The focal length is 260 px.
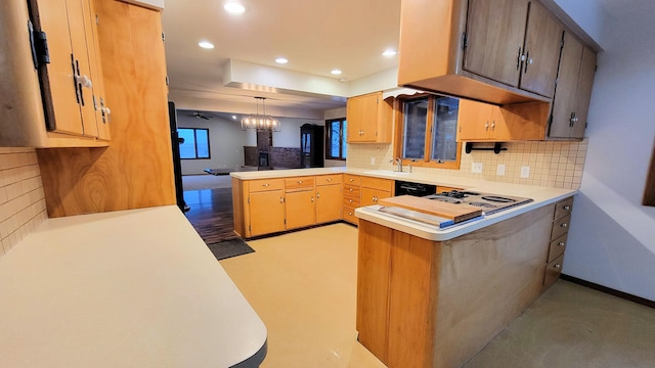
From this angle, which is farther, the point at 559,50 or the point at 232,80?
the point at 232,80

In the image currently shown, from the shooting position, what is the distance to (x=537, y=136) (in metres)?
2.12

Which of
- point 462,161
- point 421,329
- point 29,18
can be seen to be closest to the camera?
point 29,18

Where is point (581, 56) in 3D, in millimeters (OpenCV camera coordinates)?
(2096, -1050, 2182)

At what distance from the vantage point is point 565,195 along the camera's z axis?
2.28 m

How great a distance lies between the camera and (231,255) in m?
3.12

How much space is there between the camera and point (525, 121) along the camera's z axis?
2207 millimetres

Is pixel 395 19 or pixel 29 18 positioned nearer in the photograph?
pixel 29 18

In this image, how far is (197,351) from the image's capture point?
1.68 ft

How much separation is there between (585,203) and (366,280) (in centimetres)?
236

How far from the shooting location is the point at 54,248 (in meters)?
1.00

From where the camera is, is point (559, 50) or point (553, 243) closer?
point (559, 50)

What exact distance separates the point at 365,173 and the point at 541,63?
236 centimetres

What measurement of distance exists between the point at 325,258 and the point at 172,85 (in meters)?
4.23

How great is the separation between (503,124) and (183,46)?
3.38 metres

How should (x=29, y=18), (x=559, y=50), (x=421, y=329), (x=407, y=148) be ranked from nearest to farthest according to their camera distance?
1. (x=29, y=18)
2. (x=421, y=329)
3. (x=559, y=50)
4. (x=407, y=148)

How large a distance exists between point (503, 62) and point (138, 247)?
6.50 ft

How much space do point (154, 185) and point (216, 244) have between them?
2009mm

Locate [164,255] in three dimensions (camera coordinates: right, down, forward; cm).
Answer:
(-59, 26, 95)

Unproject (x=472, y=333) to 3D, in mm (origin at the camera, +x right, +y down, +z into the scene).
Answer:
(889, 920, 1625)

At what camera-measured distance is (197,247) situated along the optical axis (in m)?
1.03

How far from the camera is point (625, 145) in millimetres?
2256

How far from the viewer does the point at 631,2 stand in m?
2.14
